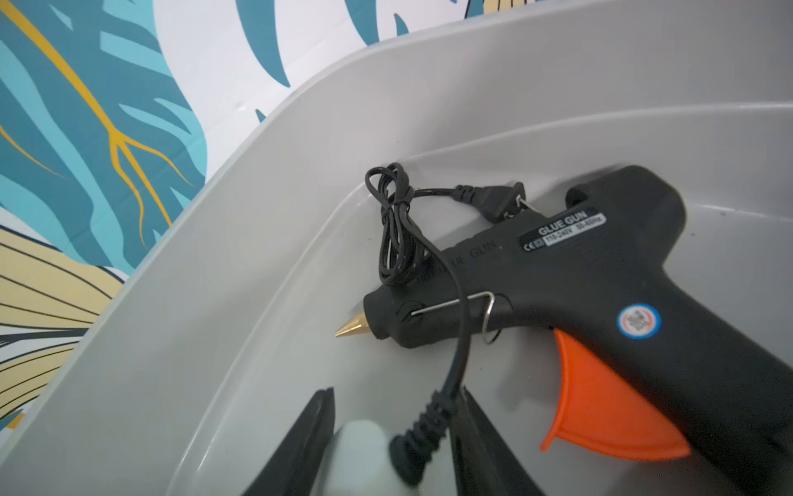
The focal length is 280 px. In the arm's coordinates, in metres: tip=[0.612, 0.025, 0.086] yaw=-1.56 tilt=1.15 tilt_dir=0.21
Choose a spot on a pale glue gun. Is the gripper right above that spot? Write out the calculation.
Pale glue gun: at (358, 447)
Going straight down, the gripper lands at: (438, 422)
Gap right in the image ≈ 0.000 m
Gap up in the image ≈ -0.012 m
Image right, in the arm's axes = (cos(yaw), sin(yaw)) = (cos(-1.56), sin(-1.56)) = (0.011, -1.000)
Image up, in the arm's axes = (-sin(yaw), cos(yaw)) = (1.000, 0.011)
Move = gap right · image right + gap up · image up = 0.000 · (0.011, -1.000) + (-0.012) · (1.000, 0.011) = (-0.012, 0.000) m
Goal = tip + move = (0.612, 0.025) + (-0.012, 0.000) = (0.600, 0.025) m
Length of the move = √((-0.012)² + 0.000²) = 0.012 m
Lined up (within 0.02 m)? 0.012 < 0.02, so yes
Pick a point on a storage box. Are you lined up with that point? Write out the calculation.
Storage box: at (214, 258)
Going straight down, the gripper lands at: (438, 422)
Gap right in the image ≈ -0.111 m
Gap up in the image ≈ 0.078 m
Image right, in the arm's axes = (cos(yaw), sin(yaw)) = (cos(-1.56), sin(-1.56)) = (0.011, -1.000)
Image up, in the arm's axes = (-sin(yaw), cos(yaw)) = (1.000, 0.011)
Move = gap right · image right + gap up · image up = -0.111 · (0.011, -1.000) + 0.078 · (1.000, 0.011) = (0.077, 0.112) m
Goal = tip + move = (0.612, 0.025) + (0.077, 0.112) = (0.689, 0.137) m
Length of the move = √(0.077² + 0.112²) = 0.136 m
Lined up (within 0.02 m)? 0.136 ≥ 0.02, so no
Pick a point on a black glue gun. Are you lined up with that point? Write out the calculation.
Black glue gun: at (579, 274)
Going straight down, the gripper lands at: (438, 422)
Gap right in the image ≈ 0.072 m
Gap up in the image ≈ 0.042 m
Image right, in the arm's axes = (cos(yaw), sin(yaw)) = (cos(-1.56), sin(-1.56)) = (0.011, -1.000)
Image up, in the arm's axes = (-sin(yaw), cos(yaw)) = (1.000, 0.011)
Move = gap right · image right + gap up · image up = 0.072 · (0.011, -1.000) + 0.042 · (1.000, 0.011) = (0.043, -0.072) m
Goal = tip + move = (0.612, 0.025) + (0.043, -0.072) = (0.655, -0.047) m
Length of the move = √(0.043² + (-0.072)²) = 0.084 m
Lined up (within 0.02 m)? 0.084 ≥ 0.02, so no
